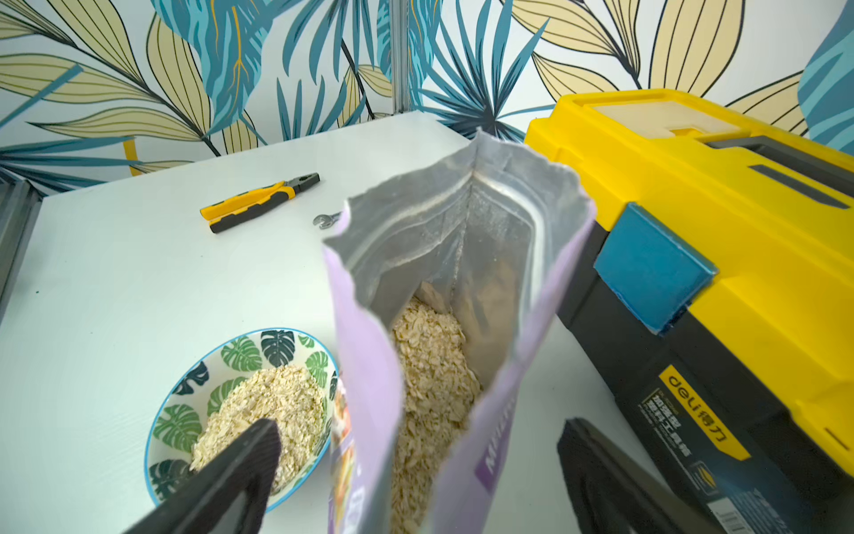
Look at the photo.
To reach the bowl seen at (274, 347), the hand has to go left.
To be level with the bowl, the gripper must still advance 13.3 cm.
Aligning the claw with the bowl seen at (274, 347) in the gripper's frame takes 12.4 cm to the left and 8.5 cm down.
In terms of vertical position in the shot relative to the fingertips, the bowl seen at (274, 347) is further up.
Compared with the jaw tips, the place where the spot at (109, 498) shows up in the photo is lower.
